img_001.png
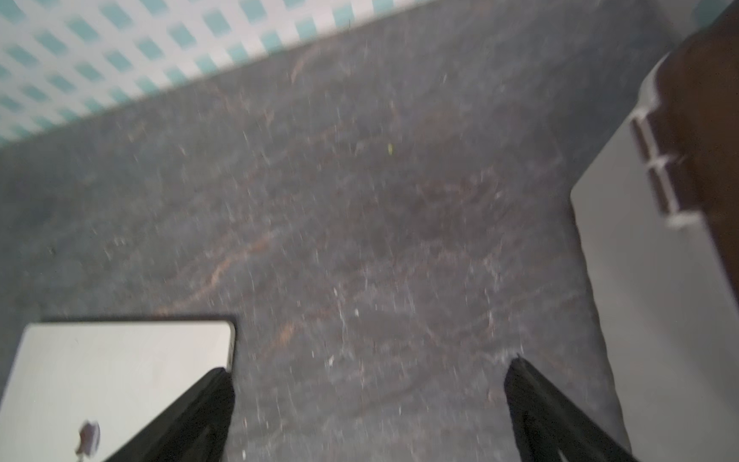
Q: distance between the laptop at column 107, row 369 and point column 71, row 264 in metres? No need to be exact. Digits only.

0.17

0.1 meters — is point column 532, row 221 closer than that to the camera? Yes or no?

No

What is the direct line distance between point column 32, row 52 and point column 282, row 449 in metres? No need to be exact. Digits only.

0.64

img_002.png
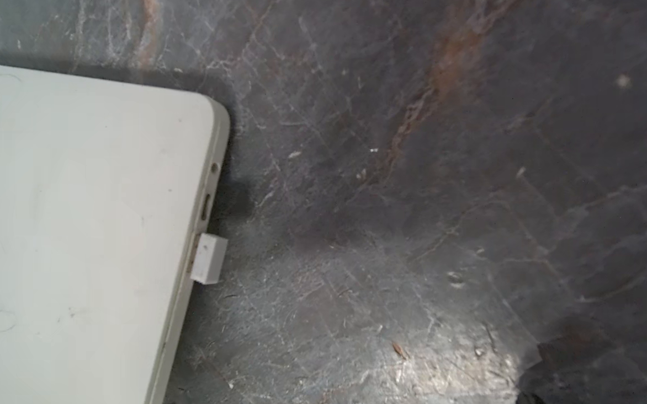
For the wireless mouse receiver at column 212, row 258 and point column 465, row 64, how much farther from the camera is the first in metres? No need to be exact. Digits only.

0.04

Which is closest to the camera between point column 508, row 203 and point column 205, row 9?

point column 508, row 203

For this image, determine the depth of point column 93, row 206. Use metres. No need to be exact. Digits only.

0.15

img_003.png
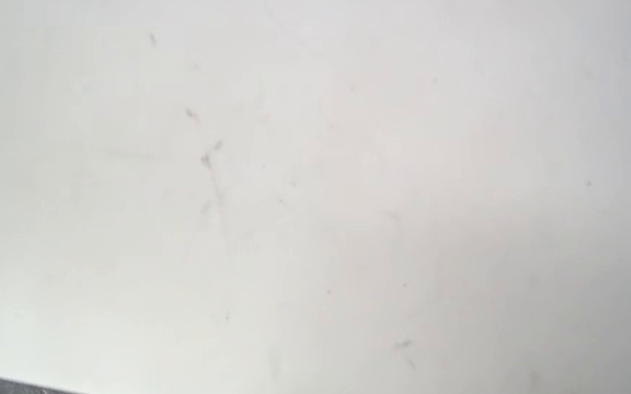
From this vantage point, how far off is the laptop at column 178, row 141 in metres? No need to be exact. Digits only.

0.09

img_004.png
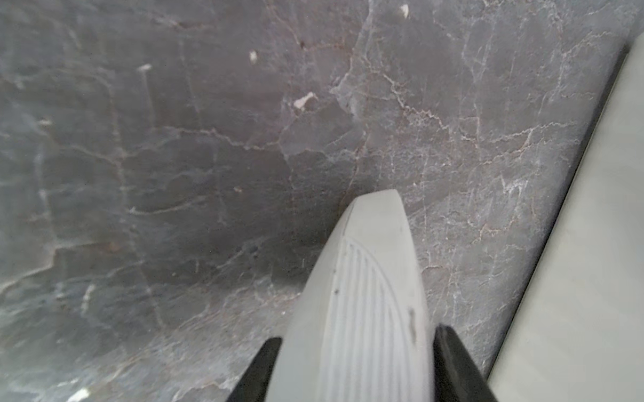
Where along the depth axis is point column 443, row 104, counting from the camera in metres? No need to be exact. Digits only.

0.14

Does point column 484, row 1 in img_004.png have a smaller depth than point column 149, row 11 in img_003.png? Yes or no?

No

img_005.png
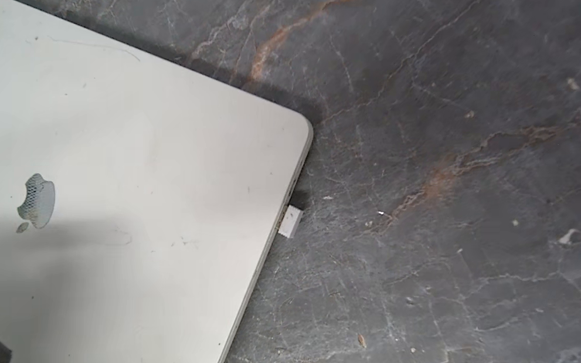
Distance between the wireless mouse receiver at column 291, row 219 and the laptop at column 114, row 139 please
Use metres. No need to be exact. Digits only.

0.13

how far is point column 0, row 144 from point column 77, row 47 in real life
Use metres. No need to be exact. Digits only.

0.09

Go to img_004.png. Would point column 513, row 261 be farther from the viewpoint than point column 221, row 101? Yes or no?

Yes

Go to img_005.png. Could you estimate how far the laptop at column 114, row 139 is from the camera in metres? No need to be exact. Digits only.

0.25

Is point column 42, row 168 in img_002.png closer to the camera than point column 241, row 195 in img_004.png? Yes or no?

No

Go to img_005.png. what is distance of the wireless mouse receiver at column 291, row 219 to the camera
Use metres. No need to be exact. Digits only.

0.21

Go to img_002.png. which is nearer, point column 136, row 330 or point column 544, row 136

point column 544, row 136

